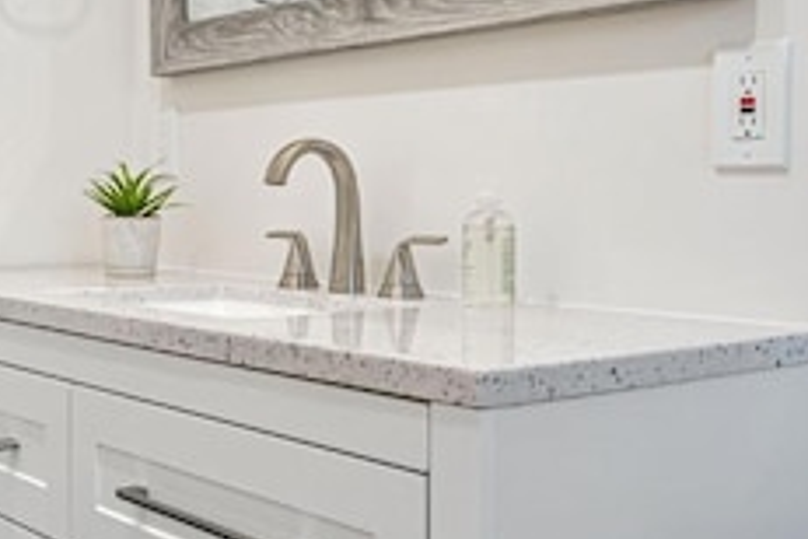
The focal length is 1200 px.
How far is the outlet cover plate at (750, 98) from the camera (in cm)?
121.6
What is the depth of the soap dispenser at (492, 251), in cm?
143.3
